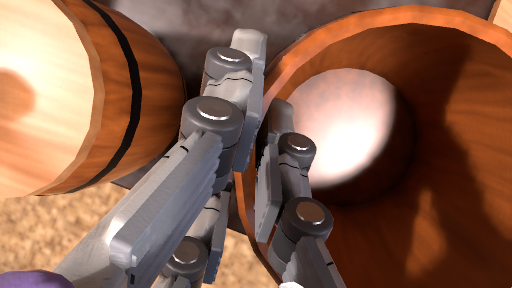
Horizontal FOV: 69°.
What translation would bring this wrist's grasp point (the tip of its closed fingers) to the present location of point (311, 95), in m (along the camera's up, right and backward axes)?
(0.034, 0.045, -0.133)

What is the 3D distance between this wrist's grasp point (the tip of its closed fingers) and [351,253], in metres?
0.116

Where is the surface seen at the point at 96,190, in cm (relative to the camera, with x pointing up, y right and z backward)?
(-11.5, -39.5, -91.6)

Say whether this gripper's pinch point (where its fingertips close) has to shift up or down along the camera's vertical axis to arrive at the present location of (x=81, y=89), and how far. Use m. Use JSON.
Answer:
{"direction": "up", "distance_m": 0.028}

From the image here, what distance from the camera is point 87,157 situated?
0.766 feet

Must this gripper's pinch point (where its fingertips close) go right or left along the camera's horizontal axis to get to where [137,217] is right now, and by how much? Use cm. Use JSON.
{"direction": "left", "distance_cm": 1.7}

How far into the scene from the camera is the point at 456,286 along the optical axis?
0.156m

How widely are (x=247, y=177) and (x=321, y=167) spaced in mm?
166

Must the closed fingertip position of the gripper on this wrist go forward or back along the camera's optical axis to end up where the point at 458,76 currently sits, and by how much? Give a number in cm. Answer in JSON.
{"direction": "forward", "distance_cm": 4.2}

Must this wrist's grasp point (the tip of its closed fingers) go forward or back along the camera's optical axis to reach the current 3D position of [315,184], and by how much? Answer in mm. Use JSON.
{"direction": "forward", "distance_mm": 140}

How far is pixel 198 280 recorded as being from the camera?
0.120 m

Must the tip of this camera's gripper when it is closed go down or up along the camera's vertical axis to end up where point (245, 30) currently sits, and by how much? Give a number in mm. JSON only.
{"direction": "up", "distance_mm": 40}

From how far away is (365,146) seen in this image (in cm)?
28.7

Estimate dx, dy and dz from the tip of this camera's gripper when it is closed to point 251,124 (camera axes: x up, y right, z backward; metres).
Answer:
(0.001, 0.000, 0.059)

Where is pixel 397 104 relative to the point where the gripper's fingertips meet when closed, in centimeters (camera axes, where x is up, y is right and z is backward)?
(2.6, 10.9, -12.7)

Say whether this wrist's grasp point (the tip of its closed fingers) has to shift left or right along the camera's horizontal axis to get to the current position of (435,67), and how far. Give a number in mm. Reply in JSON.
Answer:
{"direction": "right", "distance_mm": 104}

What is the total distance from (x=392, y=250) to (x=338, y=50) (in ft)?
0.419

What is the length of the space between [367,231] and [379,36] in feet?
0.431

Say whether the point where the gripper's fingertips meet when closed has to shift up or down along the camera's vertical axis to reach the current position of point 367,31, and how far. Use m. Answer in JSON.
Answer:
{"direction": "up", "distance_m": 0.051}

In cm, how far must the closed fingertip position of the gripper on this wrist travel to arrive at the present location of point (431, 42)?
9.9
